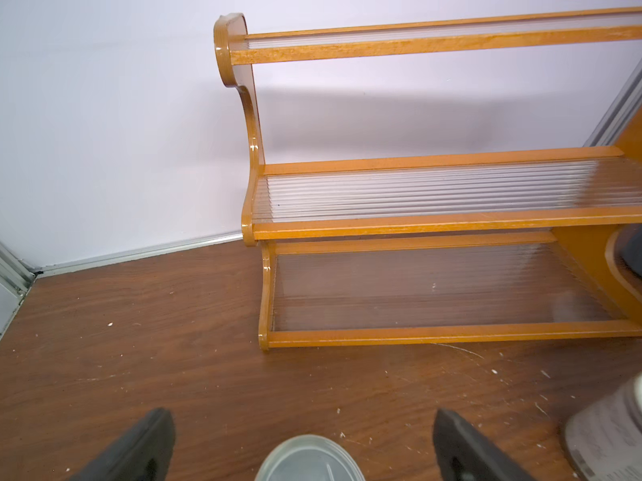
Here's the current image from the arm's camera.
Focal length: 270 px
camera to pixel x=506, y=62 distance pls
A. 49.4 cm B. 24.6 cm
A.
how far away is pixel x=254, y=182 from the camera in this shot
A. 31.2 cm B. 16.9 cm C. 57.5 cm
A.
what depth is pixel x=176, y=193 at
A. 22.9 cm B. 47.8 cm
B.
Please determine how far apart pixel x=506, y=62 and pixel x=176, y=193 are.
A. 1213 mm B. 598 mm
B.
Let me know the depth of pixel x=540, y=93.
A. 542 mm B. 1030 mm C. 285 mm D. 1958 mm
A.
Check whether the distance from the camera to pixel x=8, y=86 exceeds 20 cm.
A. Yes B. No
A.
